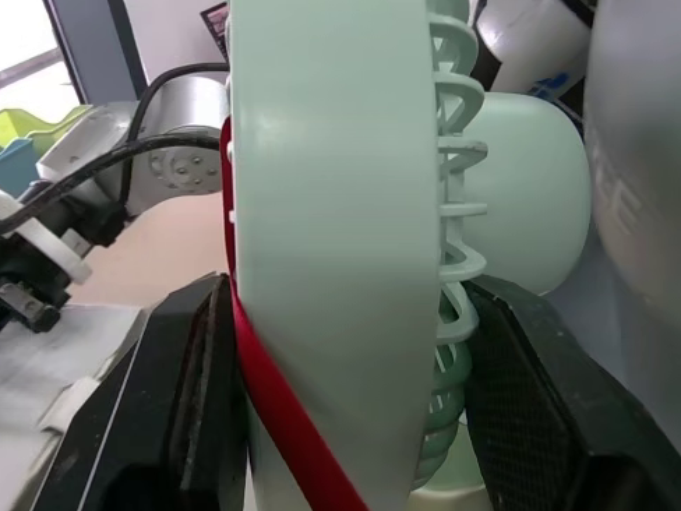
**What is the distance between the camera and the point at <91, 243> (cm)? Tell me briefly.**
The depth of the point at <91, 243> is 28cm.

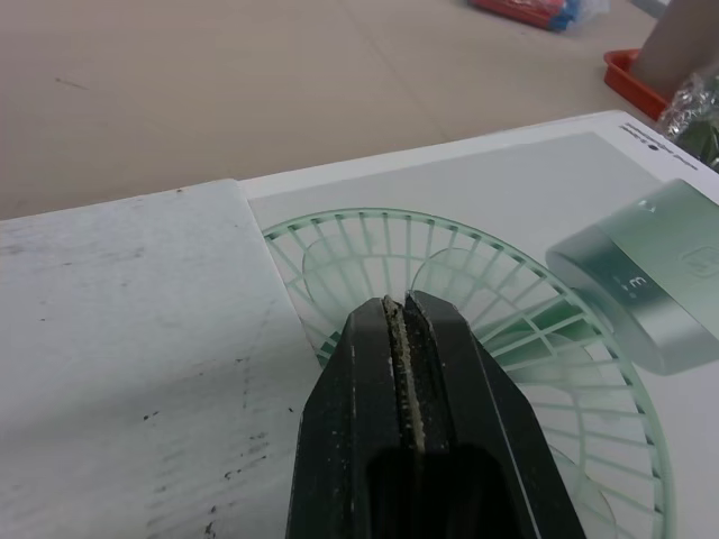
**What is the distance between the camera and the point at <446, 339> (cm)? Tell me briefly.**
The depth of the point at <446, 339> is 7cm.

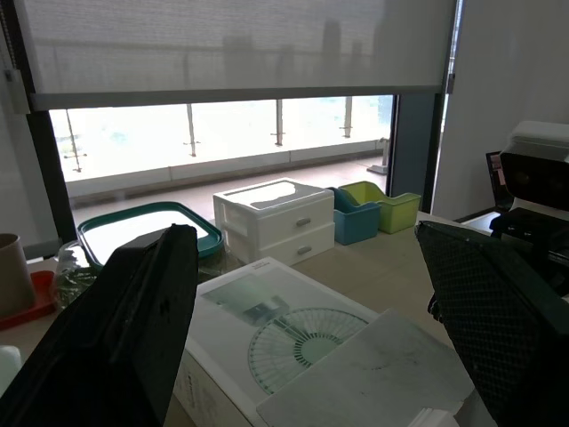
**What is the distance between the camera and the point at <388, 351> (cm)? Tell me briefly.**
The depth of the point at <388, 351> is 26cm.

